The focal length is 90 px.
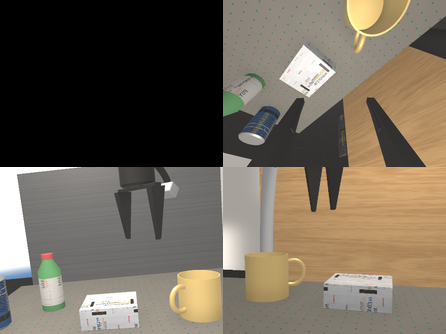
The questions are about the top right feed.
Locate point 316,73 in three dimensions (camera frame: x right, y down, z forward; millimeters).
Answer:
(-43, -25, 230)

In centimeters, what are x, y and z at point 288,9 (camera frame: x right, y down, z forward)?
(-9.5, -15.5, 19.6)

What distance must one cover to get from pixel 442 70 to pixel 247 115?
2635mm

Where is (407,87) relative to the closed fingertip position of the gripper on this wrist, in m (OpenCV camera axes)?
(0.423, 0.006, 0.442)

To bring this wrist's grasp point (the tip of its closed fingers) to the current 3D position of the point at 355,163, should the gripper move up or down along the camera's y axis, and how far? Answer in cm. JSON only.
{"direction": "down", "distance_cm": 43.7}

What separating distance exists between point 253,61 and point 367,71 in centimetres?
32.3

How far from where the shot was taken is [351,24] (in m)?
0.138

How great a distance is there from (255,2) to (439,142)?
68.1 cm

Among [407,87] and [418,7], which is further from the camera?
[407,87]

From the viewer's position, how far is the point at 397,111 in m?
0.516

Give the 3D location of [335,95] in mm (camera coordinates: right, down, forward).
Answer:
(3, 43, 329)

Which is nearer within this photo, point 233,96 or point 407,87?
point 233,96

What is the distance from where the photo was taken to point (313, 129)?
6.644 ft

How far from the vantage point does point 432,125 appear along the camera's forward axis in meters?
0.382

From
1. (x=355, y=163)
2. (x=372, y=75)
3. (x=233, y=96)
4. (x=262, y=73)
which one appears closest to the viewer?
(x=233, y=96)

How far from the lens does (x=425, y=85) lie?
0.485m

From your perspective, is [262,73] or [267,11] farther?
[262,73]

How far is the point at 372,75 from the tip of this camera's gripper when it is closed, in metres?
0.832

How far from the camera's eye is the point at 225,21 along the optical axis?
21.0 cm

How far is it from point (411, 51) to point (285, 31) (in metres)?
0.809

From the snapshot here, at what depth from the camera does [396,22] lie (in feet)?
0.449

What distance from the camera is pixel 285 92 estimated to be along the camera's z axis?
1.059 feet

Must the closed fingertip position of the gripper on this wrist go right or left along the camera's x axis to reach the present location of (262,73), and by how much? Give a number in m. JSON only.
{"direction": "left", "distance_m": 0.217}

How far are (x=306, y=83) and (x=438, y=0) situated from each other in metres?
0.330

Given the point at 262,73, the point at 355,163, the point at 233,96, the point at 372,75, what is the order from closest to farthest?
the point at 233,96, the point at 262,73, the point at 355,163, the point at 372,75

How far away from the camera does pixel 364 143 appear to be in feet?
1.840

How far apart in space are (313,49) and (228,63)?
0.841ft
